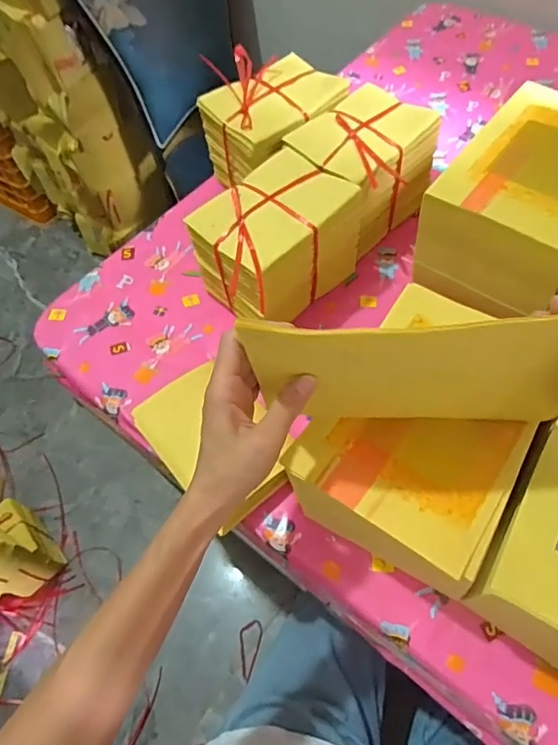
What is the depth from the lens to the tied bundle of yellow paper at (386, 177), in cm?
66.0
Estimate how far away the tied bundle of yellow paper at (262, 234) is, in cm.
59.8
